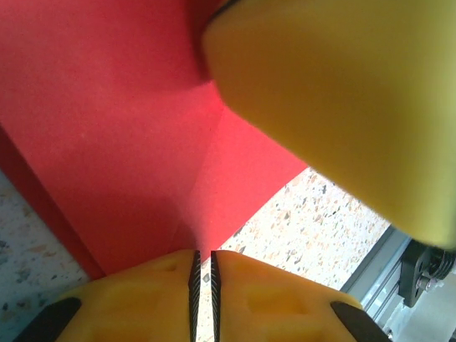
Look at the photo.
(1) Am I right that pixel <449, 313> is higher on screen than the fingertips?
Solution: no
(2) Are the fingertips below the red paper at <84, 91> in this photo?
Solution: yes
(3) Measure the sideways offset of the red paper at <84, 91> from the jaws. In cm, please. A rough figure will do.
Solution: 2 left
